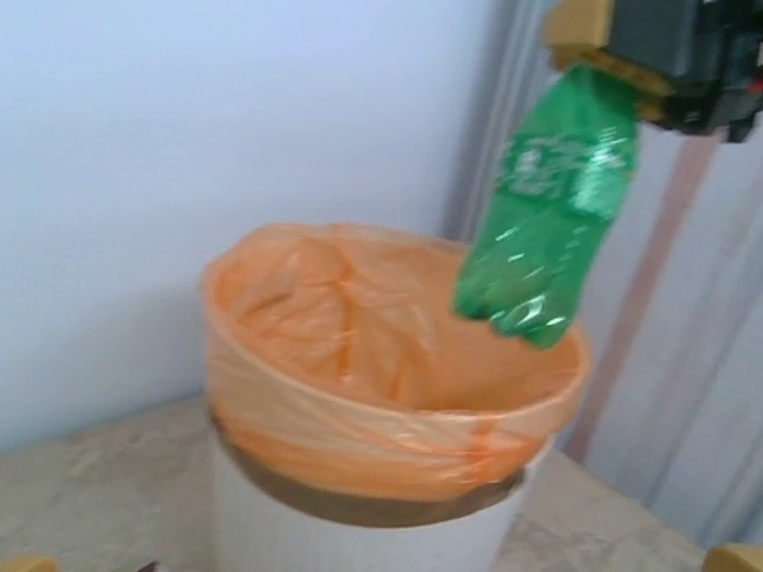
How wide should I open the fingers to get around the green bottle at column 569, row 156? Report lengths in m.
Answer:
0.060 m
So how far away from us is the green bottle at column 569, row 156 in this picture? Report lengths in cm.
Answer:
28.8 cm
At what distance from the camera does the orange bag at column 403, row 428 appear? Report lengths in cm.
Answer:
33.3 cm
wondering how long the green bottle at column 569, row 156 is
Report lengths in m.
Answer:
0.127 m
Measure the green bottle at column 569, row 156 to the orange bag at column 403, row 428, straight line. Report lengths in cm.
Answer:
15.5 cm
